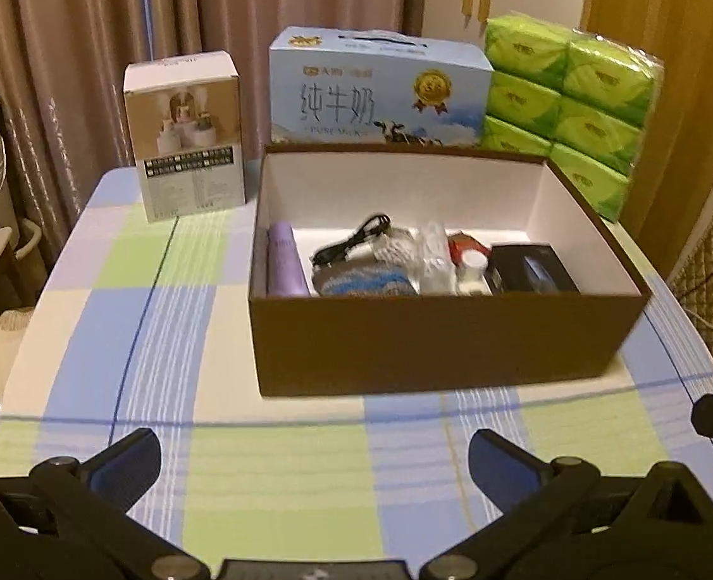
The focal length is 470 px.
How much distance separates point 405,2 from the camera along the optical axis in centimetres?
129.3

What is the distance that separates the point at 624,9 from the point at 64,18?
4.757 ft

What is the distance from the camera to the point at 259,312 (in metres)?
0.325

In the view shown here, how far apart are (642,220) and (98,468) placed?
1091mm

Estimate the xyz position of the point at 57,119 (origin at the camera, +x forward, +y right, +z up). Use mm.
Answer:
(1251, -962, 582)

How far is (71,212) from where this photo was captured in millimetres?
1487

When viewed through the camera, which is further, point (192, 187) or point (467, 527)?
point (192, 187)

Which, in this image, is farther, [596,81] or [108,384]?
[596,81]

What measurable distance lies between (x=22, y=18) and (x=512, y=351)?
62.21 inches

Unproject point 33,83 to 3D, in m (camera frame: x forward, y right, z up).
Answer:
(1.158, -1.020, 0.694)

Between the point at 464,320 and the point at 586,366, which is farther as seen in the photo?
the point at 586,366

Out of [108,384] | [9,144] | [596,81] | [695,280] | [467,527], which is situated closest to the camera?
[467,527]

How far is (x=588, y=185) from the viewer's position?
656 millimetres

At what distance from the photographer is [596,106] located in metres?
0.575

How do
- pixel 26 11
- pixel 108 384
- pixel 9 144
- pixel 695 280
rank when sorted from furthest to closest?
pixel 9 144, pixel 26 11, pixel 695 280, pixel 108 384

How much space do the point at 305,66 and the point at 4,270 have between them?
116.7cm

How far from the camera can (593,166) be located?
0.631 meters

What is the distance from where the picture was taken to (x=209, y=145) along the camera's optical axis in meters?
0.531

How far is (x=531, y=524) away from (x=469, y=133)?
1.877 ft

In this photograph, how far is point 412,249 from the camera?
49.7cm

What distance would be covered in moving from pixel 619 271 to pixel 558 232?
0.126 meters

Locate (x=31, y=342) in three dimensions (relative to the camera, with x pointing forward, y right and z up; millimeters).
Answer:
(410, -342, -52)

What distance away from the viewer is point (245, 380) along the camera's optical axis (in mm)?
410
